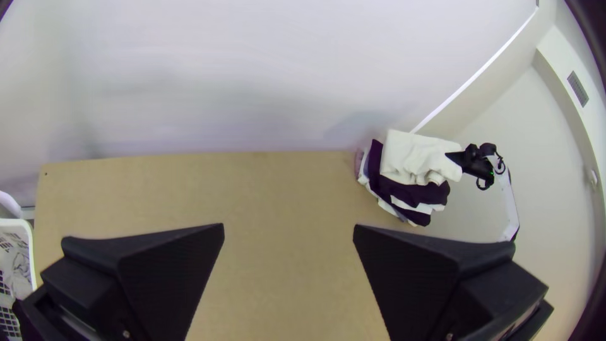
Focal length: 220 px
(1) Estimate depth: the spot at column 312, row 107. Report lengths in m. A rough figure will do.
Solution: 0.62 metres
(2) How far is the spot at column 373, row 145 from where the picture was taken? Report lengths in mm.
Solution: 708 millimetres
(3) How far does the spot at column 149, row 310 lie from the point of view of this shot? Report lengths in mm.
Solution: 46 millimetres
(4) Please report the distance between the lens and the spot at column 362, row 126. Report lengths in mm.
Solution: 816 millimetres
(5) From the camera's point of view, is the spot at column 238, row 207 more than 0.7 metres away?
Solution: no
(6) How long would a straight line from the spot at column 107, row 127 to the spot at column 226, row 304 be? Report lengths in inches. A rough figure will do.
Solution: 19 inches
